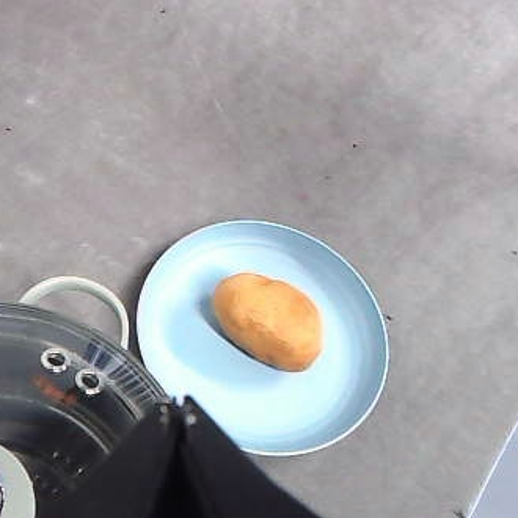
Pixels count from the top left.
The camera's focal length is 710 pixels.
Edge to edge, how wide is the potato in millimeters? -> 60 millimeters
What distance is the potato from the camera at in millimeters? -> 526 millimeters
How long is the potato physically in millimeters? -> 90 millimeters
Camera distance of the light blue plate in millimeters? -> 548 millimeters
